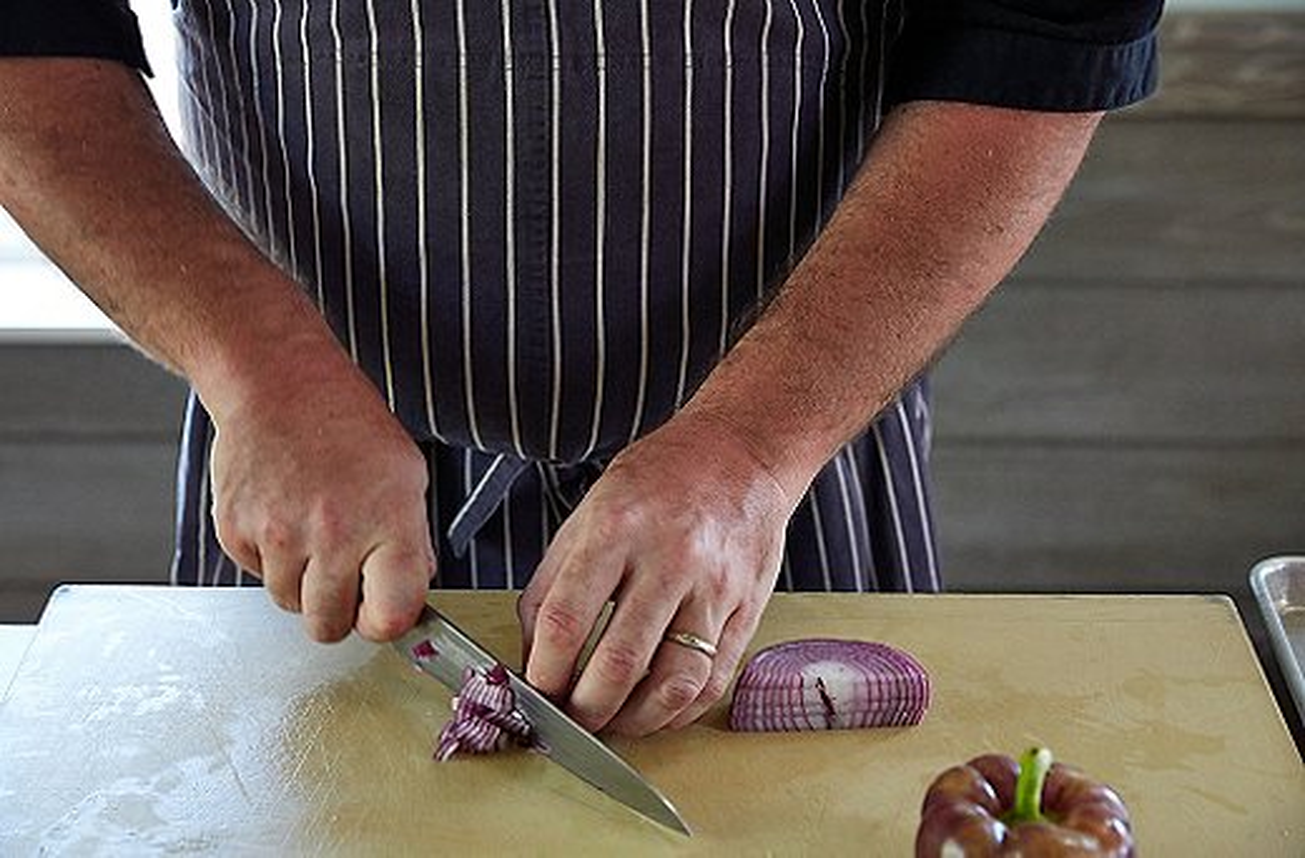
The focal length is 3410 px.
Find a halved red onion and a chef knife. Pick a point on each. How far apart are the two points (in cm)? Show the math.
Halved red onion: at (829, 688), depth ≈ 154.2 cm
Chef knife: at (538, 718), depth ≈ 150.7 cm
Difference in the image plane ≈ 13.1 cm
Depth difference = 154.2 - 150.7 = 3.5 cm
Distance = sqrt(difference in the image plane^2 + depth difference^2) = sqrt(13.1^2 + 3.5^2) = 13.6 cm
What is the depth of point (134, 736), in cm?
154.1
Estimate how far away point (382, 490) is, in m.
1.529
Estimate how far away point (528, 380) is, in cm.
175.2
